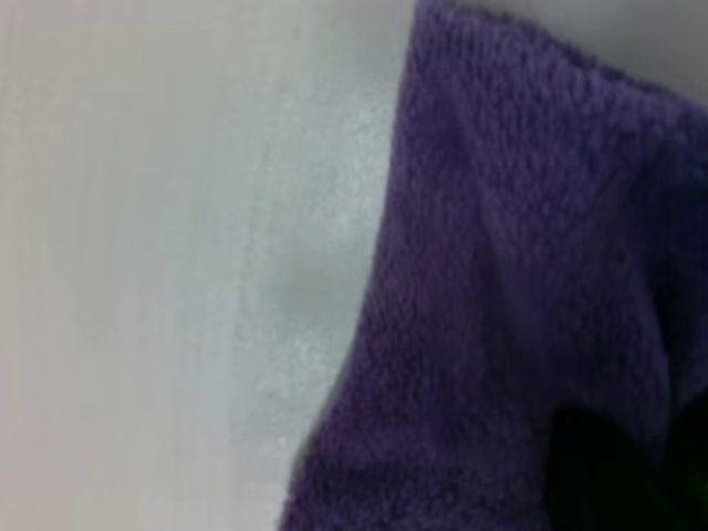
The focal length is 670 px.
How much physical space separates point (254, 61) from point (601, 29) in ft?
0.180

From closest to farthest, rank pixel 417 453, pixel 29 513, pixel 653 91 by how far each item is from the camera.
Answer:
pixel 653 91, pixel 417 453, pixel 29 513

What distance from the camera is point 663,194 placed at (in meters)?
0.106

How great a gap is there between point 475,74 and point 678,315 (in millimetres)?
51

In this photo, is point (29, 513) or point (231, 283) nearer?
point (231, 283)

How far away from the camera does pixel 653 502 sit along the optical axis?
0.302ft

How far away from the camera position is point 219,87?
0.378 feet

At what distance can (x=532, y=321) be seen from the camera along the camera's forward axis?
116mm

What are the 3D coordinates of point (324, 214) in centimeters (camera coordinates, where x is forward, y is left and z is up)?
(12.2, 0.4, 1.0)

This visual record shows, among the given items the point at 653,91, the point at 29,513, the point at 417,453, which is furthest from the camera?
the point at 29,513

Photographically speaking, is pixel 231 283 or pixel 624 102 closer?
pixel 624 102

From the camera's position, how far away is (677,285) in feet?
0.357

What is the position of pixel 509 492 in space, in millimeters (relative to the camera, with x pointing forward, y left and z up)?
(123, -29, -40)

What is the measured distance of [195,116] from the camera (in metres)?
0.117

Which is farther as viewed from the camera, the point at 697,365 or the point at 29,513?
the point at 29,513

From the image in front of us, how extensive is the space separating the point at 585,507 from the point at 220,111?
0.084 metres

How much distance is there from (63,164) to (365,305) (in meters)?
0.060

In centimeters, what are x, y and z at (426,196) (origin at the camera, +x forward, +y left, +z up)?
(11.6, -1.4, 1.3)

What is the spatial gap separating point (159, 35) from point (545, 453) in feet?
0.324

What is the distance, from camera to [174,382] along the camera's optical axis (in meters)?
0.135

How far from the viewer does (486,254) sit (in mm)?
115

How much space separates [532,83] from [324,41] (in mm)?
34

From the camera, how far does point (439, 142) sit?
0.114 meters
